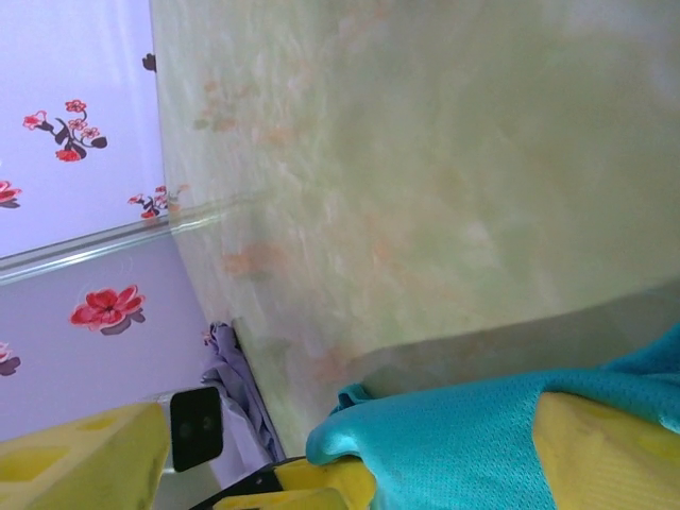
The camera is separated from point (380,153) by 5.4 in.
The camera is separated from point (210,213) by 15.5 in.
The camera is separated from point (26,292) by 27.3 in.
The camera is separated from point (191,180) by 16.6 in.
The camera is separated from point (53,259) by 27.7 in.
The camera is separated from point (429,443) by 5.2 in.
